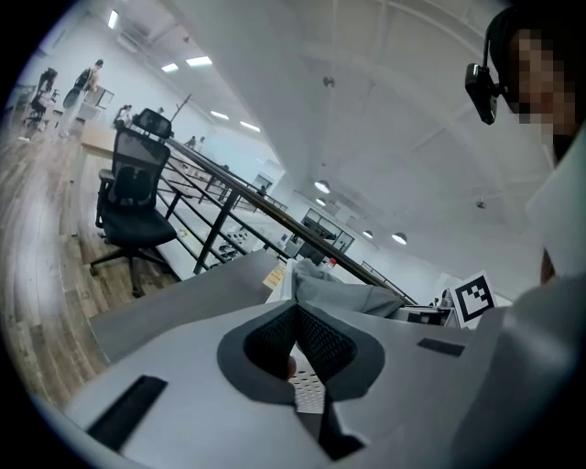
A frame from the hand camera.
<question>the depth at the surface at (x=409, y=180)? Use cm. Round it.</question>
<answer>Somewhere near 301 centimeters.</answer>
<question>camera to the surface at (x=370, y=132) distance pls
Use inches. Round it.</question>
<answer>The camera is 102 inches from the surface at (x=370, y=132).</answer>
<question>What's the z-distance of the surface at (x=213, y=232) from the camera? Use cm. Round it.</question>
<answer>The camera is 102 centimeters from the surface at (x=213, y=232).</answer>
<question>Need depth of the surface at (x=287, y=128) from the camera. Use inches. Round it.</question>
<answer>The camera is 116 inches from the surface at (x=287, y=128).</answer>
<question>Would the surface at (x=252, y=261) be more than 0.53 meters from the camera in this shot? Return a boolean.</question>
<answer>true</answer>
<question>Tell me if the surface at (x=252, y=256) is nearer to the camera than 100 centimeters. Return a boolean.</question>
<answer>true</answer>
